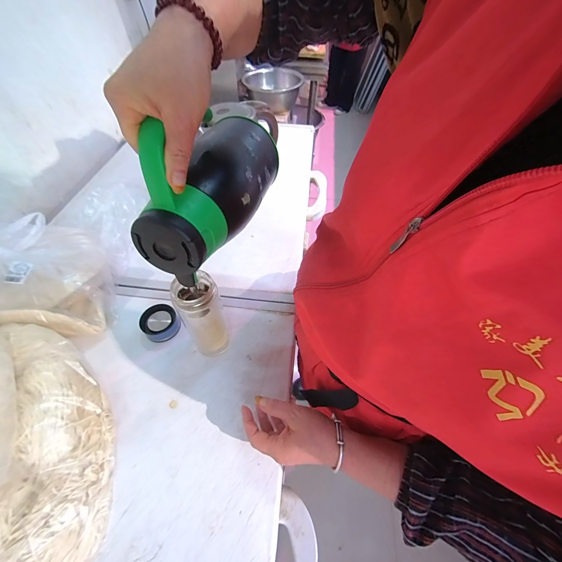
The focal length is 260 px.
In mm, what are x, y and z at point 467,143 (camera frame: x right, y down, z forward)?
(107, -79, 150)

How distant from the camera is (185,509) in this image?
1.164ft

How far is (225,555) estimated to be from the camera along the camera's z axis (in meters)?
0.332

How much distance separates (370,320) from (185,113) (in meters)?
0.232

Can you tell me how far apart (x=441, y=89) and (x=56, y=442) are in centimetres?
53.2

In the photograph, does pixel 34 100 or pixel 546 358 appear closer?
pixel 546 358

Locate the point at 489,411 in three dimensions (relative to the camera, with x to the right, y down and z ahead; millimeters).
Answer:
(113, 70, 141)

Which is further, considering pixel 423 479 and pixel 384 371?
pixel 423 479

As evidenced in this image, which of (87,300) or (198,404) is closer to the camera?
(198,404)

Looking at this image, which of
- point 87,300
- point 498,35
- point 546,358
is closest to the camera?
point 546,358

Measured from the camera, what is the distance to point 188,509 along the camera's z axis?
35.5cm

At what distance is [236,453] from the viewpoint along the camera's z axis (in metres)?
0.396

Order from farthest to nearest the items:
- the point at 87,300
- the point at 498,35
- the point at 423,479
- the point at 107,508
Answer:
1. the point at 87,300
2. the point at 107,508
3. the point at 423,479
4. the point at 498,35

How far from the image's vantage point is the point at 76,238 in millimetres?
552

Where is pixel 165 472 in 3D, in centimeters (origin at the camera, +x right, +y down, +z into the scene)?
(-16.6, 27.5, 37.7)

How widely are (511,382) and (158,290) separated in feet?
1.901

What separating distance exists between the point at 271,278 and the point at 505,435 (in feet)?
1.584

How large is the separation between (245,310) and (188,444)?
24.5cm

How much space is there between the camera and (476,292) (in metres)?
0.130

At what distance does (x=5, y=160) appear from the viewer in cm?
63.8

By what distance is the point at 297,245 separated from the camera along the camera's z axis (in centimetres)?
65.0

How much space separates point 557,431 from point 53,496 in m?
0.474

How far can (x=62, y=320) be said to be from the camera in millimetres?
440
